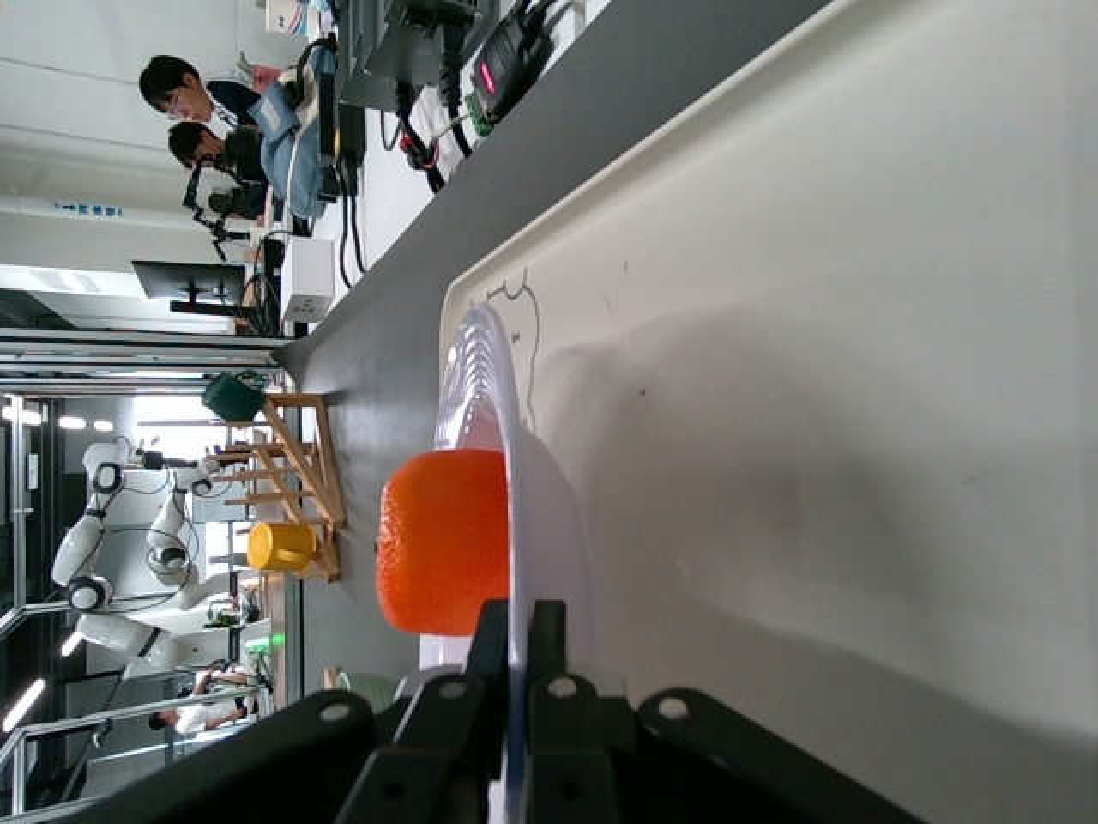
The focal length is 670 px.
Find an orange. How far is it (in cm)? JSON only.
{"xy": [443, 502], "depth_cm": 20.9}
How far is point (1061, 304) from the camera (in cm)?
11.6
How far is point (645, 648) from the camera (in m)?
0.231
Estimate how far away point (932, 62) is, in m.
0.137
